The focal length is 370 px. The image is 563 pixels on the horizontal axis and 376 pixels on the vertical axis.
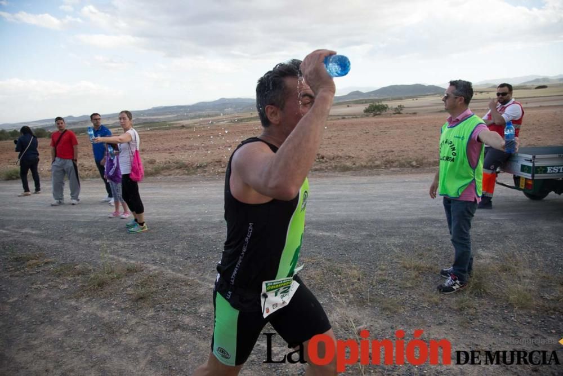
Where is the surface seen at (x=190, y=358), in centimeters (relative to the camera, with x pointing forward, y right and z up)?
(314, -77, -144)

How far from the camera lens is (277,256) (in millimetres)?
1873

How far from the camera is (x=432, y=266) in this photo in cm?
448

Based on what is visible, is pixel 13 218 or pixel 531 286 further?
pixel 13 218

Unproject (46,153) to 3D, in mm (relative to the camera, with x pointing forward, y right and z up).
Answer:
(26672, -16864, 2464)

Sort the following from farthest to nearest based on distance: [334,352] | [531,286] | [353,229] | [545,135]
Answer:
[545,135] > [353,229] > [531,286] > [334,352]

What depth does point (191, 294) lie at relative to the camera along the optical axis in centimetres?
422

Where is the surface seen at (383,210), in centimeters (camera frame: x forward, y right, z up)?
(693, 189, -42)

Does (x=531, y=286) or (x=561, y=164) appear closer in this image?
(x=531, y=286)

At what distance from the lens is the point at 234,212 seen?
1.80m

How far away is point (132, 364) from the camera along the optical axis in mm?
3113

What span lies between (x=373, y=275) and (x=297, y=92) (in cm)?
322

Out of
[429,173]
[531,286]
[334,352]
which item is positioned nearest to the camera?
[334,352]

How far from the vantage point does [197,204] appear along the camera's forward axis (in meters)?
8.20

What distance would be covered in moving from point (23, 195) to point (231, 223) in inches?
433

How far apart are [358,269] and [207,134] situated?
30.2 m

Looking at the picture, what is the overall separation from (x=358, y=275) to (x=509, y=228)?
9.74 feet

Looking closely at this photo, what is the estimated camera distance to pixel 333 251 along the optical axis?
5.23m

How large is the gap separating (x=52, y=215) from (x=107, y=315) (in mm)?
5294

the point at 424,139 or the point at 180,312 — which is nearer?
the point at 180,312

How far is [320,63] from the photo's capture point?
5.06 ft

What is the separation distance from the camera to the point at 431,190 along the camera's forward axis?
4.48m

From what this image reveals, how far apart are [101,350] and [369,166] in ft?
31.7
